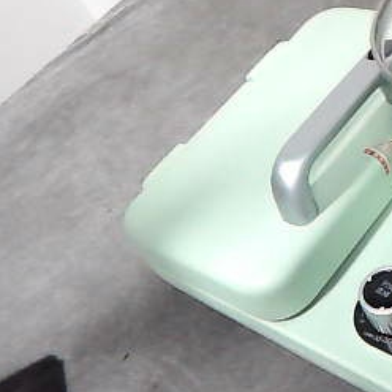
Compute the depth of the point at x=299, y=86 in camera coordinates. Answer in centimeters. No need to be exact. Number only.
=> 51
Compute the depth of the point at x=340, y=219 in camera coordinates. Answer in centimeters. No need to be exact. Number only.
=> 41
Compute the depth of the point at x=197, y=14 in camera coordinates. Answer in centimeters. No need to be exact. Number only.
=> 89
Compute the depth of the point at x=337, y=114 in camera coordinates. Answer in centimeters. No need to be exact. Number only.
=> 41
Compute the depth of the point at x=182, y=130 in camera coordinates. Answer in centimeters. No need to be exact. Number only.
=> 72
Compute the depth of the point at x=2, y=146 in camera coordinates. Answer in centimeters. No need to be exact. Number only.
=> 88
